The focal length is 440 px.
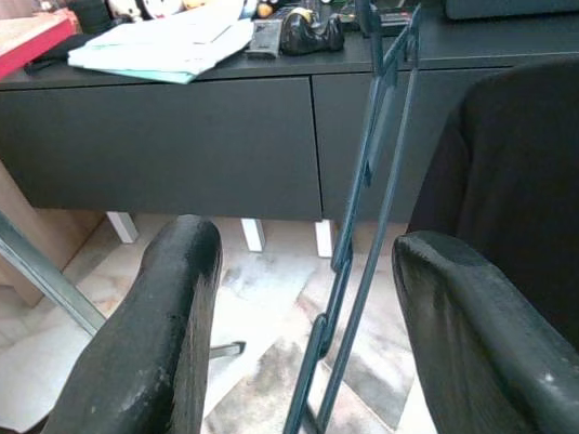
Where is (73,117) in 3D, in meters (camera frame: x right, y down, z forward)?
(-0.445, -0.205, 0.881)

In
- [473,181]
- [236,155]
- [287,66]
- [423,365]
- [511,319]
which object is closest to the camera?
[511,319]

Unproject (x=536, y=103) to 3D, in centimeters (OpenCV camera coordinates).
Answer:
(16.7, -7.7, 29.8)

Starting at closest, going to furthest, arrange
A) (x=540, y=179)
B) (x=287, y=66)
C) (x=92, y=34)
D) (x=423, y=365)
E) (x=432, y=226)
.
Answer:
(x=423, y=365), (x=540, y=179), (x=432, y=226), (x=287, y=66), (x=92, y=34)

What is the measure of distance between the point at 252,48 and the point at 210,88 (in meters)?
0.104

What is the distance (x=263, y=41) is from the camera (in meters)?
0.778

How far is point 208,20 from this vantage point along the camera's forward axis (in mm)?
873

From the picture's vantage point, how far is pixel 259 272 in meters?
1.137

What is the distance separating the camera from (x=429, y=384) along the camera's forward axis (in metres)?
0.086

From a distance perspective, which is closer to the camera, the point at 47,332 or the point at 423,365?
the point at 423,365

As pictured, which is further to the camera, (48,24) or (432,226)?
(48,24)

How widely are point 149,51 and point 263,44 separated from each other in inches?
8.20

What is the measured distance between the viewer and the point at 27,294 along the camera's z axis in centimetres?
111.4

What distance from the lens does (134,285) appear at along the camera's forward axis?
70 millimetres

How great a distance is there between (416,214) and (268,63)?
433 millimetres

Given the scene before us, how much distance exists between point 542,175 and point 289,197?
0.621 meters

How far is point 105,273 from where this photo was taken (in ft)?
3.922

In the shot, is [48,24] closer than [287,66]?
Yes

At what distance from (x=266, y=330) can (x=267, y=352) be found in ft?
0.189

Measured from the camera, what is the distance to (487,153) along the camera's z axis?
0.345 m

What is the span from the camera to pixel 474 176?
36.4 centimetres

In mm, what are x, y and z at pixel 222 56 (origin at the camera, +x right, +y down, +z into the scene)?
(-120, -285, 774)

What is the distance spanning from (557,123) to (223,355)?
31.50 inches
